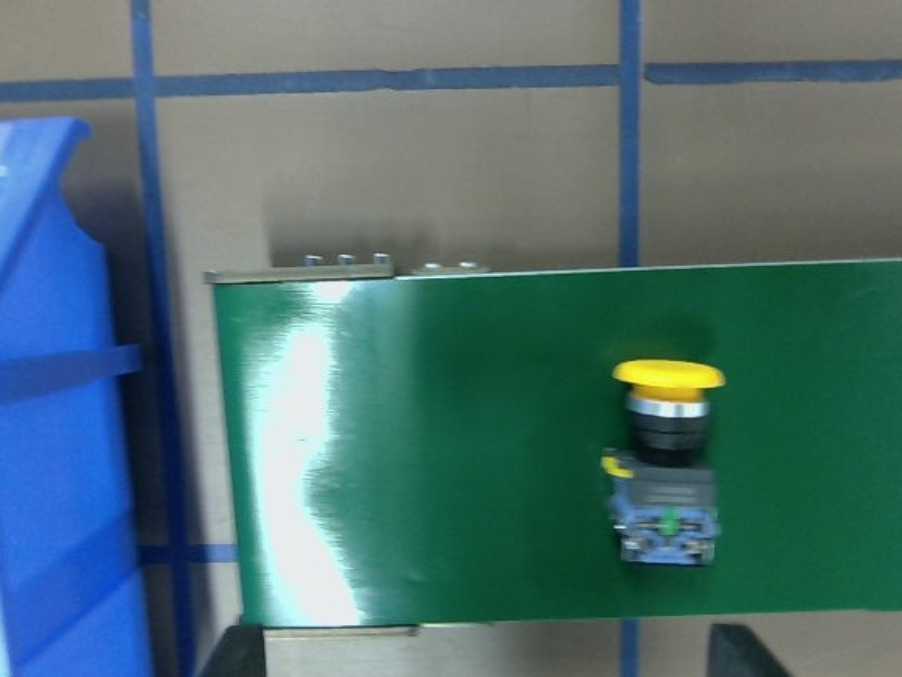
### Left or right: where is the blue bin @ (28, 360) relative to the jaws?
left

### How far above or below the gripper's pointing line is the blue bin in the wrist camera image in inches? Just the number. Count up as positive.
+2.0

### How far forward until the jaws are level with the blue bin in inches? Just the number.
4.8

